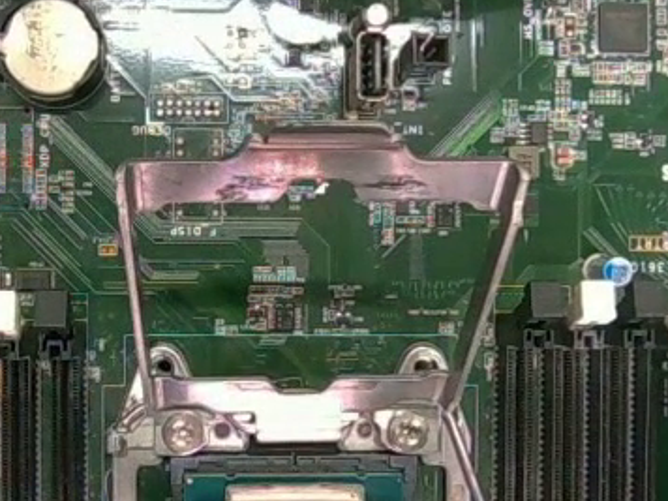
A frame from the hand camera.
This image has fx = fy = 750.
### Please report the distance between the lens and the surface at (364,274). I need it in inches.
6.4 inches

### Please report the distance between the lens and the surface at (316,488). I need it in inches.
5.9 inches

### Please report the distance between the lens and the surface at (426,254). I need it in inches.
6.4 inches

### Please report the distance between the lens and the surface at (453,374). I need it in inches.
6.4 inches

### Please report the distance between the lens and the surface at (261,34). I need it in inches.
6.3 inches

### Please report the distance between the lens and the surface at (273,53). I need it in inches.
6.3 inches

### Does the surface at (391,376) fall at a range of less than 8.1 inches from the camera?
Yes

